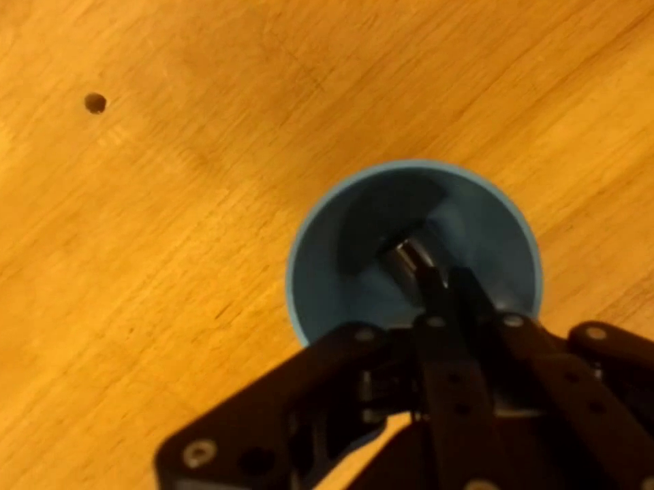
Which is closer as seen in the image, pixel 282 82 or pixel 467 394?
pixel 467 394

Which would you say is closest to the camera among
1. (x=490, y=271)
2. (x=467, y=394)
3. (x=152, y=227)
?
(x=467, y=394)

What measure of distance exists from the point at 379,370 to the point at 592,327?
0.177 feet

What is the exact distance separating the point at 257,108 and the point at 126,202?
0.254 ft

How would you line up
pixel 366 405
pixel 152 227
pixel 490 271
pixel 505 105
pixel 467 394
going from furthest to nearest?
1. pixel 152 227
2. pixel 505 105
3. pixel 490 271
4. pixel 366 405
5. pixel 467 394

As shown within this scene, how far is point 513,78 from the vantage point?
20.8 centimetres

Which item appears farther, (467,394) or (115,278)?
(115,278)

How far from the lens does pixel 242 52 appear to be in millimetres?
222

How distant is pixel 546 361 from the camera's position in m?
0.100

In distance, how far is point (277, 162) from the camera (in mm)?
229

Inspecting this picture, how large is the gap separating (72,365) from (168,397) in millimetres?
52

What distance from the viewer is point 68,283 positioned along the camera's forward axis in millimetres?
256

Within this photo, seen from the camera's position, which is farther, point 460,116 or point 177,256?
point 177,256

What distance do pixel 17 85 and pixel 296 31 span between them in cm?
13.1

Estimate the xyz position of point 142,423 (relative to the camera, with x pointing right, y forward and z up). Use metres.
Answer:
(-0.096, 0.268, -0.093)

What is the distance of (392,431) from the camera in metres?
0.247

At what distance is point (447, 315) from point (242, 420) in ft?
0.206

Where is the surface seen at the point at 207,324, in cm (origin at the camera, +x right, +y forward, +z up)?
(-5.8, 25.0, -3.9)

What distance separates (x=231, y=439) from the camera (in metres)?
0.087

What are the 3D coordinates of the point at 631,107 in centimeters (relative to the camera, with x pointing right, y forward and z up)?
(12.9, 20.4, 5.8)

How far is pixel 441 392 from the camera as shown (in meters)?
0.092

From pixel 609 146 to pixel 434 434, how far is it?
0.182 meters

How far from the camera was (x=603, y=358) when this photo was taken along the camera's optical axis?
110mm
